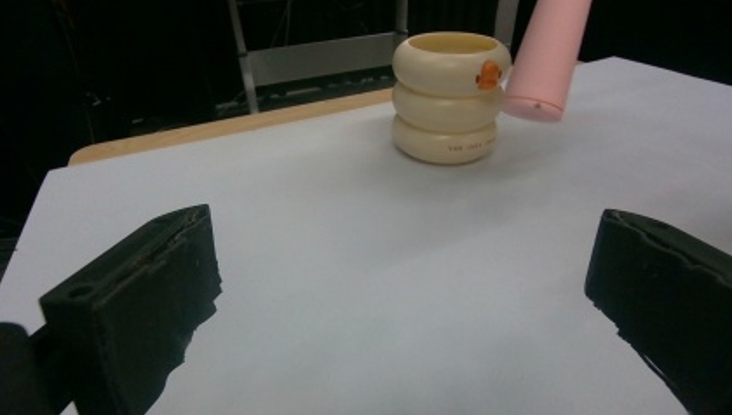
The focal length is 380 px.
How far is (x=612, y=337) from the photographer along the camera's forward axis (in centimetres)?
20.5

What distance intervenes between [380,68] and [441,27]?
0.373 m

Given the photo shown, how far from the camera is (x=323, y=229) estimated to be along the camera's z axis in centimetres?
28.7

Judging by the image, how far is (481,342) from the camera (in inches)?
8.07

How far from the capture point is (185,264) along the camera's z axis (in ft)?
0.239

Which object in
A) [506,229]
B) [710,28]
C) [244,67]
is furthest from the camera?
[244,67]

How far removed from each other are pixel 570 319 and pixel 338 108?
1.295 ft

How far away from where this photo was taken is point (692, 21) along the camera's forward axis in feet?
2.696

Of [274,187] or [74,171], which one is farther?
[74,171]

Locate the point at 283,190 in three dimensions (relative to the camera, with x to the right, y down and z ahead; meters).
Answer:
(-0.072, -0.014, 0.329)

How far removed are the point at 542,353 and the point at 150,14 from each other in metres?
1.777

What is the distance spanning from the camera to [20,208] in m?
1.211

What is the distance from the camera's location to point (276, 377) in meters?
0.192

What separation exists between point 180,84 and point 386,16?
3.358ft

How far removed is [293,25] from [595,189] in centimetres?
180.7

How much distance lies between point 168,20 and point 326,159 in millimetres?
1492

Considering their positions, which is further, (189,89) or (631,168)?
(189,89)

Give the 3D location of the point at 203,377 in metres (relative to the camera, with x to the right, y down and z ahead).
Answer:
(-0.084, 0.087, 0.193)

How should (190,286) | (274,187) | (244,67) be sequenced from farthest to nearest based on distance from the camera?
(244,67) → (274,187) → (190,286)

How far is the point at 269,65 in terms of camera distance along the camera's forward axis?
5.543ft

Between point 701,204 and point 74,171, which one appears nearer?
point 701,204

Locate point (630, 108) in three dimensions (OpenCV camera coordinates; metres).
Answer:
(0.319, -0.119, 0.454)

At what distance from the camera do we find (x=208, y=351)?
0.674 ft
